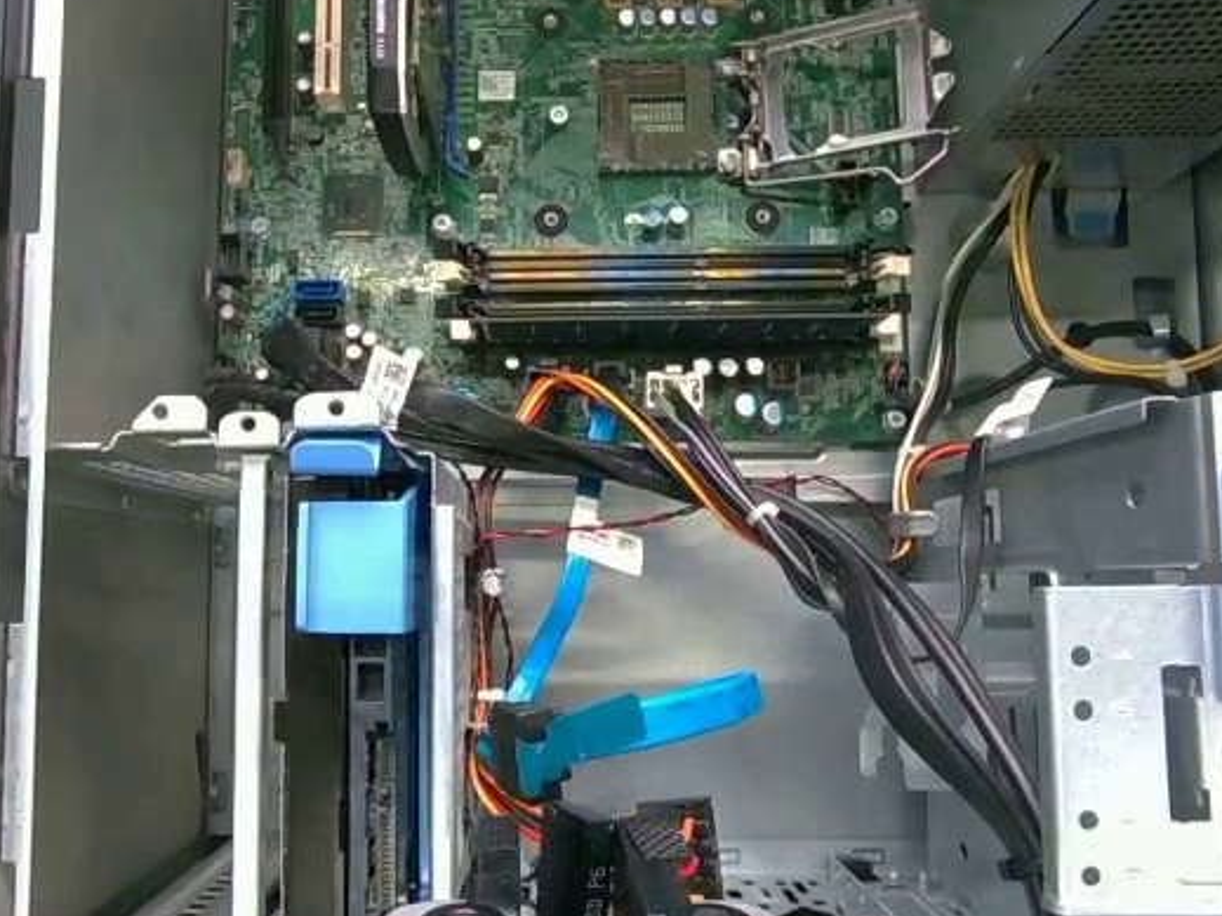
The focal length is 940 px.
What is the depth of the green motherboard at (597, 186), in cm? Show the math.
Actual span ≈ 23.9 cm
Endpoints: (224, 186), (895, 186)
Span in the image = 895 − 224 = 671 px
Depth = focal length × actual span ÷ span in the image = 940 × 23.9 ÷ 671 = 33.5 cm
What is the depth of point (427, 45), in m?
0.280
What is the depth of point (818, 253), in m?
0.322
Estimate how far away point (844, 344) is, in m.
0.326
